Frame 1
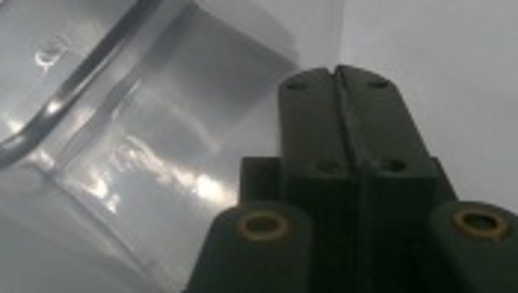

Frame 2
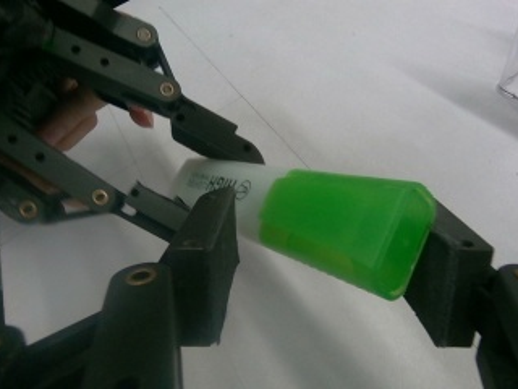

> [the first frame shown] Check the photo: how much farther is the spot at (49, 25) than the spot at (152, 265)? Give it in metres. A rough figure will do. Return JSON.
{"value_m": 0.04}
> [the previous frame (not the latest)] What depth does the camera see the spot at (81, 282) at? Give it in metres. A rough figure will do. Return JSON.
{"value_m": 0.14}
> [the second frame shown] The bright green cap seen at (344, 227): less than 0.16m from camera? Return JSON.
{"value": true}
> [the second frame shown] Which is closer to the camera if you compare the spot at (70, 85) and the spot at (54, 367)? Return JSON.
{"value": "spot at (54, 367)"}
